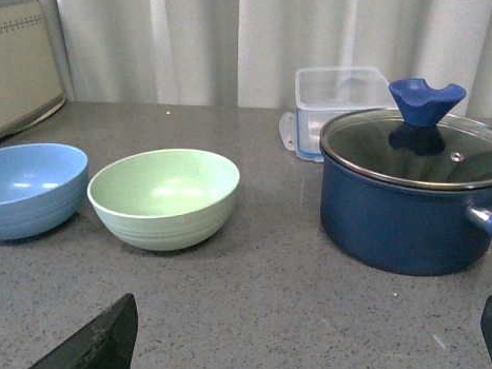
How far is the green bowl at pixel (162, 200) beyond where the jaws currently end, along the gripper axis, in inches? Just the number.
12.0
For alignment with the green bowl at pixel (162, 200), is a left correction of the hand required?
Yes
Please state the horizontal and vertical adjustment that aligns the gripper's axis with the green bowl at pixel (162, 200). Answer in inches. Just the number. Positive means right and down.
[-4.6, 5.4]
